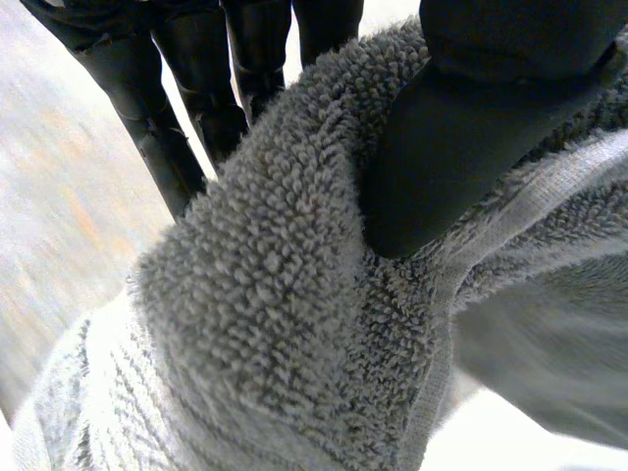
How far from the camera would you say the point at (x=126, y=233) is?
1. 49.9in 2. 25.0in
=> 2
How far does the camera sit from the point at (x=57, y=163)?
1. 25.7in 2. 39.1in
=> 1
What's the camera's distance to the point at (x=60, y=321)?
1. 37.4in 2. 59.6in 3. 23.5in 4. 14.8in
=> 3
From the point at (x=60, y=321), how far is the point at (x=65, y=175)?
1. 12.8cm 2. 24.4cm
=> 2
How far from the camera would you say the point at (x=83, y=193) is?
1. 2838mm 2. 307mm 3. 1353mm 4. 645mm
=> 4
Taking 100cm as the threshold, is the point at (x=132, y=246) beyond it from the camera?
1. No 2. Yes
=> 1
